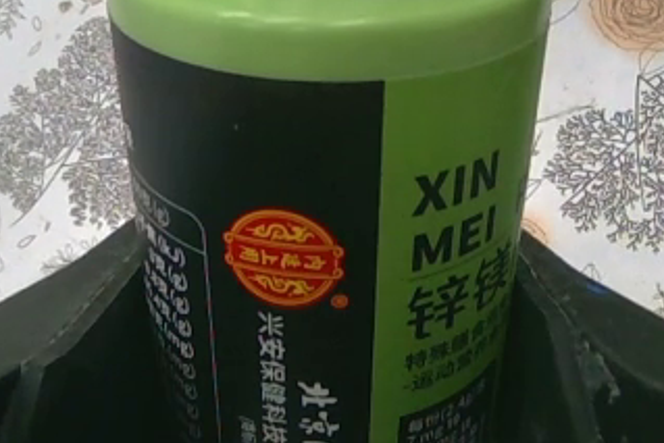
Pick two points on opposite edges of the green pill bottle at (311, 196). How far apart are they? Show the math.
Actual size ≈ 4.4 cm
Edge pixels: (136, 196), (523, 196)
Size in the image = 523 - 136 = 387 px
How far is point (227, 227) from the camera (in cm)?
8.3
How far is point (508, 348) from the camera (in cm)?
11.0
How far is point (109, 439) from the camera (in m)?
0.098
